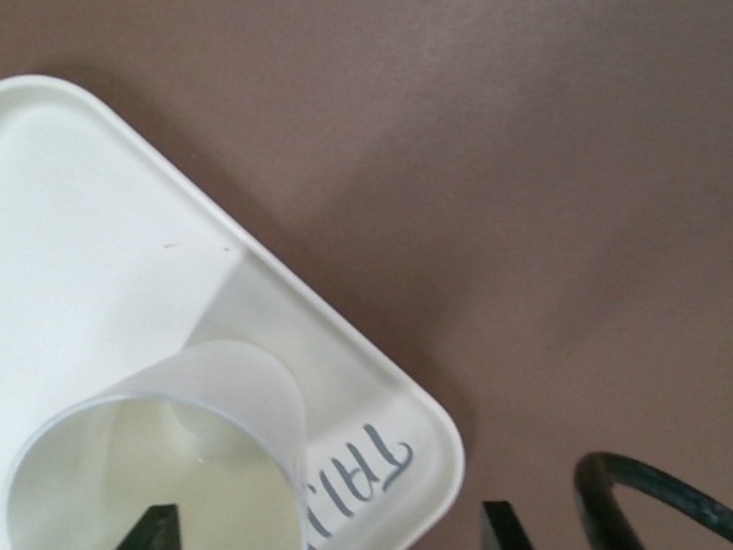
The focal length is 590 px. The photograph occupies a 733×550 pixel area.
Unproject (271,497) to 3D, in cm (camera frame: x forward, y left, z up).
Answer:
(20.5, 3.4, -8.0)

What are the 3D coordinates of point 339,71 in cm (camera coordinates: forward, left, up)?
(20.7, 0.9, 7.0)

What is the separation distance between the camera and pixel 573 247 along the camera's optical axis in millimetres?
216

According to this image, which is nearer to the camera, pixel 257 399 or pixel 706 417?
pixel 257 399

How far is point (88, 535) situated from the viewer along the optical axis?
6.37 inches

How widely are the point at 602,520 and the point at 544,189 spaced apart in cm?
13.1

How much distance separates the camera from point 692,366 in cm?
22.3

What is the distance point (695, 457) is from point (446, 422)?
105mm

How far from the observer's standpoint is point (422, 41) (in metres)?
0.20

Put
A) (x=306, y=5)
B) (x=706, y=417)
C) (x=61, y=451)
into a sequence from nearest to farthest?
(x=61, y=451) → (x=306, y=5) → (x=706, y=417)

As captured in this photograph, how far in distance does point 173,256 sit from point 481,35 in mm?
134

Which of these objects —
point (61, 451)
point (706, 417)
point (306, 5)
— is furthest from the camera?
point (706, 417)

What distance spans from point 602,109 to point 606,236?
0.04 meters

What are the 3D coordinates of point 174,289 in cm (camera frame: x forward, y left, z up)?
(21.6, 7.1, -0.5)

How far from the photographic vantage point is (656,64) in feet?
0.67

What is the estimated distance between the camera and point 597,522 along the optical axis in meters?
0.11

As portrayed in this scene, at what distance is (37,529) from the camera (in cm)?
14.7

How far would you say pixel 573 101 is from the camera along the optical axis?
0.21 meters

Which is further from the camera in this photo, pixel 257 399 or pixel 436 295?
pixel 436 295

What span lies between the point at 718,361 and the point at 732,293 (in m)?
0.03

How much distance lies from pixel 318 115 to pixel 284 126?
0.01m

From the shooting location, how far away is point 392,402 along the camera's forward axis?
22.4 cm

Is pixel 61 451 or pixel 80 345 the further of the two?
pixel 80 345
